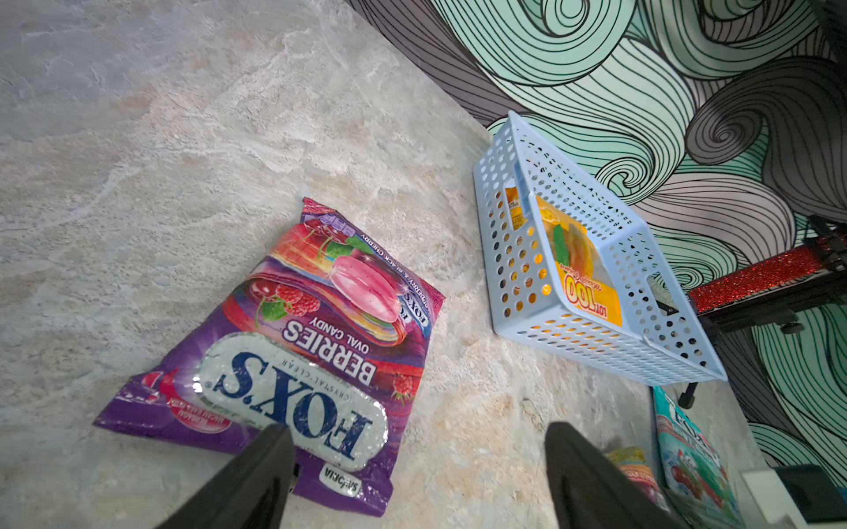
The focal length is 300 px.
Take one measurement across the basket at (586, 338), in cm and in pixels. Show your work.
True span: about 35.2 cm
Opposite edges: (476, 199), (699, 381)
Span in pixels = sqrt((699 - 476)^2 + (381 - 199)^2) = 288 px
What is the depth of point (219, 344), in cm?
13.8
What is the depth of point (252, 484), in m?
0.073
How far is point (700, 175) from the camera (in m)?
0.546
